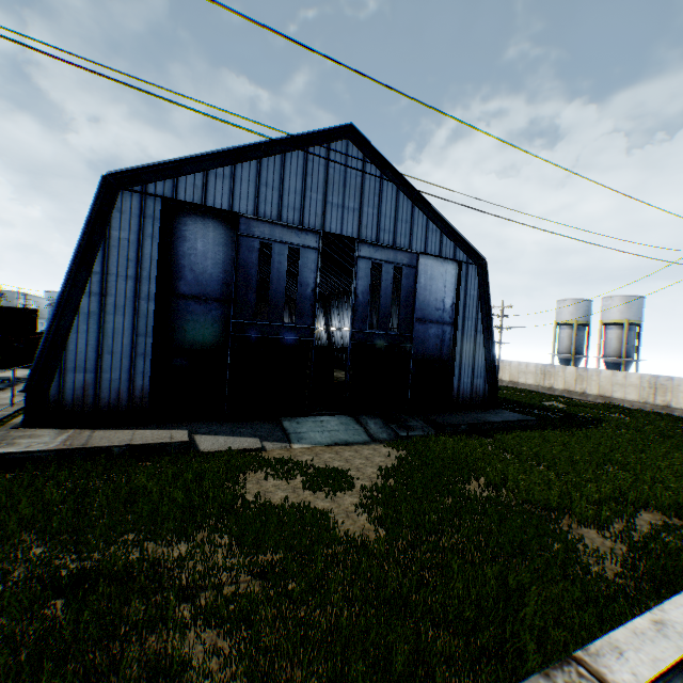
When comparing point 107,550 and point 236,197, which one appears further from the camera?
point 236,197

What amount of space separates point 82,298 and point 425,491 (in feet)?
52.6

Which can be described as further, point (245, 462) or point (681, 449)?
point (681, 449)

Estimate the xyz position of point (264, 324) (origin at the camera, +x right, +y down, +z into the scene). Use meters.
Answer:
(-4.12, -0.88, 18.20)

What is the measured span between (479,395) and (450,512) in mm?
16790

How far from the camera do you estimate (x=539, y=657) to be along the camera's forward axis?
17.9 ft

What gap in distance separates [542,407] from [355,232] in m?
23.6

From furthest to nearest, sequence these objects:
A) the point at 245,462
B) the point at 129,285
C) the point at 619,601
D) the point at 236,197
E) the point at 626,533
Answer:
the point at 236,197 > the point at 129,285 > the point at 245,462 > the point at 626,533 > the point at 619,601

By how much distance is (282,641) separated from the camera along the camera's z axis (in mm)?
5363

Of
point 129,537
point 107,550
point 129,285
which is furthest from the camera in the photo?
point 129,285

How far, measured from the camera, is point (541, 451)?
1666 centimetres

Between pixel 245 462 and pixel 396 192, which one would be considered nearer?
pixel 245 462

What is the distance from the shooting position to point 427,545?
28.1 feet

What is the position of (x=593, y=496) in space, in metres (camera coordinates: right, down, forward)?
(8.61, 5.30, 11.66)

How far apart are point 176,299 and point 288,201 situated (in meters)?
7.90

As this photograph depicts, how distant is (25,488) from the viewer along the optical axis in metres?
9.63

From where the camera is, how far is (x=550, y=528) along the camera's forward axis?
9625mm

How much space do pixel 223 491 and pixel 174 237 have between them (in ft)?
40.5

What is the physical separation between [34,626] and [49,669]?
91 cm

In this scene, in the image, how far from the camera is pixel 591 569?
27.3 ft

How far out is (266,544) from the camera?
8430 millimetres

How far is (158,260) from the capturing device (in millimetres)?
15930

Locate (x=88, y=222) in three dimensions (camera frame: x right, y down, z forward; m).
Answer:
(-10.81, -5.08, 14.57)
